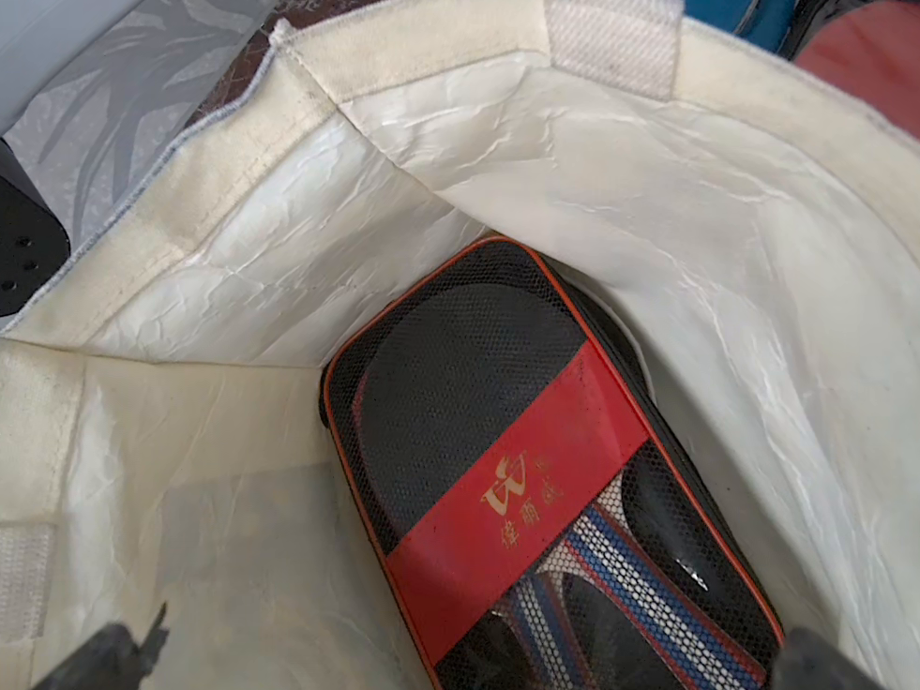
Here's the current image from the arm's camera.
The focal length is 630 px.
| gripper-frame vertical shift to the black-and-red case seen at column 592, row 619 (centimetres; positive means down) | 18.9 |
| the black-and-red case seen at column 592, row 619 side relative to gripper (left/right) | right |
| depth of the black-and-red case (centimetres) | 31.6 |
